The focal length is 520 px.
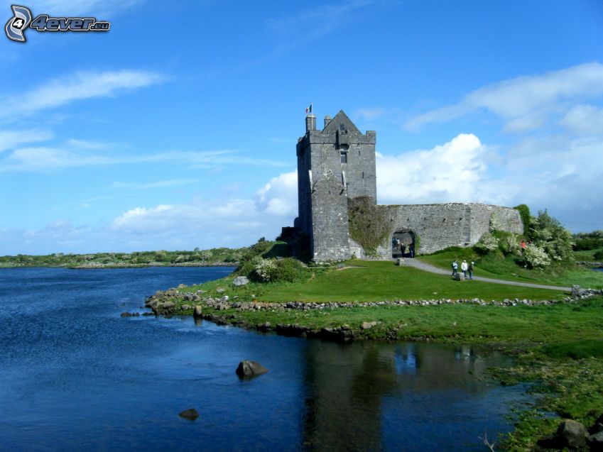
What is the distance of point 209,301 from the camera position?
40.0 m

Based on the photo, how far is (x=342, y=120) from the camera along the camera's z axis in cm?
5346

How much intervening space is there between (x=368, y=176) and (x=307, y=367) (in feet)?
108

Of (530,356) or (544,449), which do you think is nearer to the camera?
(544,449)

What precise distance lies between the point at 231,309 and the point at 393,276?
496 inches

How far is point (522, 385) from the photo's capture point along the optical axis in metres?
18.8

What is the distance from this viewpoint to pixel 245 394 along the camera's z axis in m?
19.7

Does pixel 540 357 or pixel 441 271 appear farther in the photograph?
pixel 441 271

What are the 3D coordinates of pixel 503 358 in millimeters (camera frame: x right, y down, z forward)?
(8829, 5811, 22744)

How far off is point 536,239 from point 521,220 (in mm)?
4745

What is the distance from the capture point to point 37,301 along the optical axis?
54458 mm

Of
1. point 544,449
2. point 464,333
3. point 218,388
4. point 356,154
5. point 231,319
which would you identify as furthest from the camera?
point 356,154

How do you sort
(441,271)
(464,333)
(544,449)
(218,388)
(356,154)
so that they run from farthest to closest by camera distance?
(356,154) → (441,271) → (464,333) → (218,388) → (544,449)

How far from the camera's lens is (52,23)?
85.6 ft

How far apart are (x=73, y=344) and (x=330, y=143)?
31436mm

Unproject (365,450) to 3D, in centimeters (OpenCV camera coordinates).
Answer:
(177, 623, 1443)

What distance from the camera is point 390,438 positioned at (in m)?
15.2

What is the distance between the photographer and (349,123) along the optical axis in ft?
176

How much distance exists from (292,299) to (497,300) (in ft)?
44.2

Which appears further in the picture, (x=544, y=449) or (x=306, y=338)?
(x=306, y=338)

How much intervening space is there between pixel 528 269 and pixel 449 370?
2796 cm

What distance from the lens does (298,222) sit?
59813mm

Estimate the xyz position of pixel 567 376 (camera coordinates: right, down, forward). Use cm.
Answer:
(976, 553, 1909)
